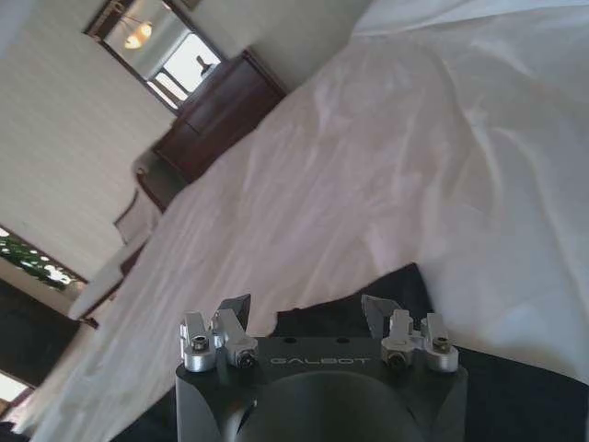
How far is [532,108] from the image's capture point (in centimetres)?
36.7

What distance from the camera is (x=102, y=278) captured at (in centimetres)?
360.5

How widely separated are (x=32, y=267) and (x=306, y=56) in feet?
13.44

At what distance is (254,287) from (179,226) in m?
0.77

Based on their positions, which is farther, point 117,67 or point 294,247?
point 117,67

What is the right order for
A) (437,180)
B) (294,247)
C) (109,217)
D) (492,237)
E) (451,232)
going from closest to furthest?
(492,237) < (451,232) < (437,180) < (294,247) < (109,217)

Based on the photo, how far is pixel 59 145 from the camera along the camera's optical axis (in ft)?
11.36

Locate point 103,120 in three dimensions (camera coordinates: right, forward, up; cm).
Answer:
(-175.5, 336.0, 99.0)

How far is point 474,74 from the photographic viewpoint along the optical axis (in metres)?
0.51

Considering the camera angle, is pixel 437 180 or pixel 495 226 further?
pixel 437 180

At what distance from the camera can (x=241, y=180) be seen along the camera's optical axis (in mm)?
1044

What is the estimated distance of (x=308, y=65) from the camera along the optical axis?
3189 millimetres

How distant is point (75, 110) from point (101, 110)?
23.8cm

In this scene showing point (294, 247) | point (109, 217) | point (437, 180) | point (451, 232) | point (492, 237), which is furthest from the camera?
point (109, 217)

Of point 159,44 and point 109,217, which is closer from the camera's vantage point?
point 159,44

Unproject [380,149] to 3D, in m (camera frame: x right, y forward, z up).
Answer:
(0.138, 0.550, 0.116)

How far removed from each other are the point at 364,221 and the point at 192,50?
3.17 meters

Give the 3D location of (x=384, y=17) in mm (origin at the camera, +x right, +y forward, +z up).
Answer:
(279, 1062, 618)

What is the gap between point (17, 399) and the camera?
404.7 centimetres

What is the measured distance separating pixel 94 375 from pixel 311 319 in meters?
0.62

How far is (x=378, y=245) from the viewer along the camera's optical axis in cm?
41.0

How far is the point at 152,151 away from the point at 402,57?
2.69 m

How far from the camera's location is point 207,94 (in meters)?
2.83
